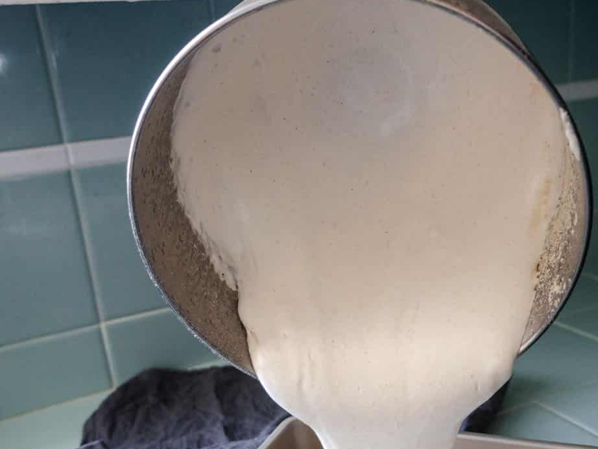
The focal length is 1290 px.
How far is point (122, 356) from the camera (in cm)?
96.8
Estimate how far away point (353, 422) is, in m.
0.64
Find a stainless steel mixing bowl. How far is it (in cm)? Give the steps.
Pixel: (190, 253)
Edges: (131, 202), (571, 121)
Span in the image = sqrt((571 - 131)^2 + (202 - 121)^2) = 447 px
Physical span ≈ 20.2 cm
Distance from the camera = focal length * physical span / span in the image = 1290 * 20.2 / 447 = 58.3 cm
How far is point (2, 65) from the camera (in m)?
0.84
